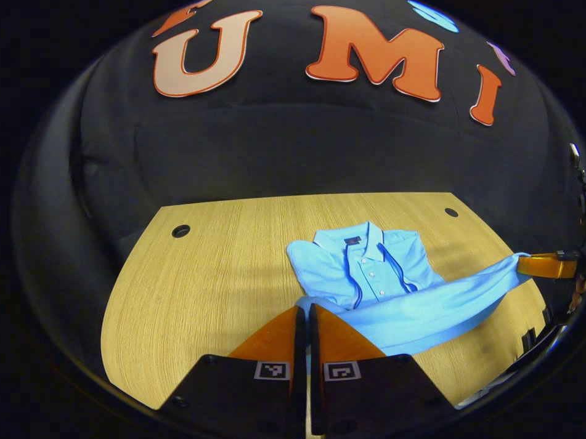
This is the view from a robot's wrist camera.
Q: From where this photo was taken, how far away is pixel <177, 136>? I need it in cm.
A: Roughly 44.1cm from the viewpoint.
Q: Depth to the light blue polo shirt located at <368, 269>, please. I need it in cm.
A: The camera is 36.9cm from the light blue polo shirt located at <368, 269>.
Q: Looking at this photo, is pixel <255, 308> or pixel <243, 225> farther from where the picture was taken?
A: Pixel <243, 225> lies farther out.
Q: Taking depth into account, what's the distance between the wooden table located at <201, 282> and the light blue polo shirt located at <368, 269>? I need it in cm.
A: They're about 34.8cm apart.
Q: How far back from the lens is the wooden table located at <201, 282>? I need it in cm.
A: Looks like 36.0cm.
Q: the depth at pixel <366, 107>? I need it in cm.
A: 39.9cm or so.
